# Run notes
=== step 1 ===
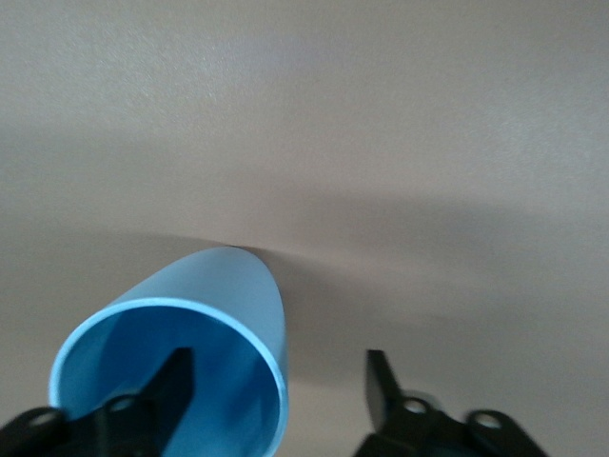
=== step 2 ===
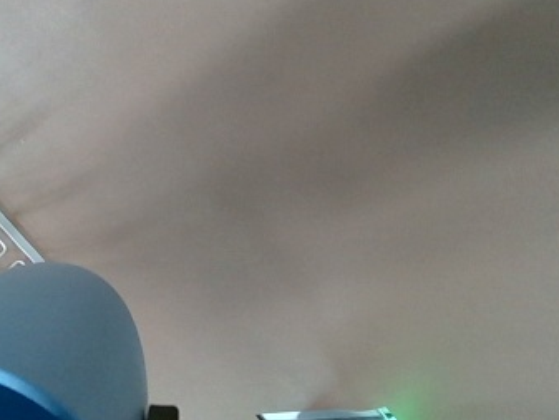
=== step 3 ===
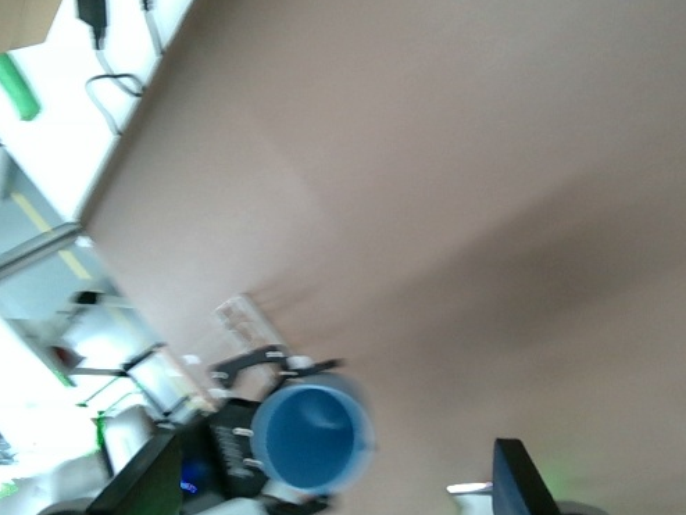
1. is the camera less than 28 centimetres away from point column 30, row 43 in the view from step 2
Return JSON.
{"value": false}
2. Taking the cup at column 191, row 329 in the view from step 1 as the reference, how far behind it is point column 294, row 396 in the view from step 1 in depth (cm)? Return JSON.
{"value_cm": 3.9}
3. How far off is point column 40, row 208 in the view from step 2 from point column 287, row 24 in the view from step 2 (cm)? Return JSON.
{"value_cm": 42.5}
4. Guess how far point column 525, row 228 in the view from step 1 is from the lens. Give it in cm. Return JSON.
{"value_cm": 21.8}
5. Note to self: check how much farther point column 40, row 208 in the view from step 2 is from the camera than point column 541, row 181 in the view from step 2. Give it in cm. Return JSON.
{"value_cm": 26.4}
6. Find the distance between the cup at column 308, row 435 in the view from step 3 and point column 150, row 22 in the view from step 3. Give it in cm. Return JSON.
{"value_cm": 73.6}
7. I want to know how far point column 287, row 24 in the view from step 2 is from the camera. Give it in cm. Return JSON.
{"value_cm": 49.0}
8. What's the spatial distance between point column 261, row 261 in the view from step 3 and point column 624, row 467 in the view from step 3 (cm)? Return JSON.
{"value_cm": 68.6}
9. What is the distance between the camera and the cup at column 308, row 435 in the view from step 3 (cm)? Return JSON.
{"value_cm": 39.3}
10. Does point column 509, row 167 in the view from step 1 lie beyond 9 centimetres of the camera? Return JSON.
{"value": true}
